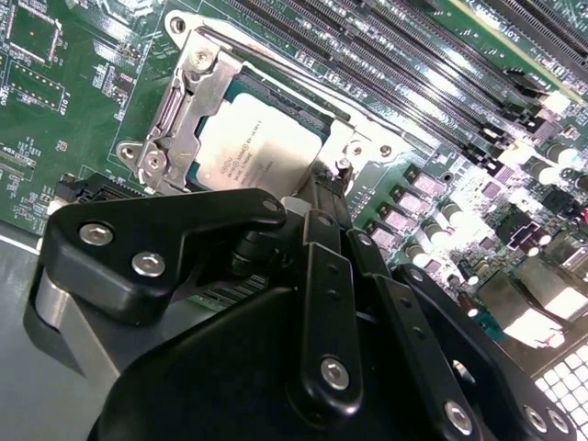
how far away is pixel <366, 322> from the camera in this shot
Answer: 9.0 cm.
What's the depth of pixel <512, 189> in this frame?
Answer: 16.4 cm.
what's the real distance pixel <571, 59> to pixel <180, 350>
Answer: 16.5 cm.
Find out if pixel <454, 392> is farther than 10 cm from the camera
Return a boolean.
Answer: False
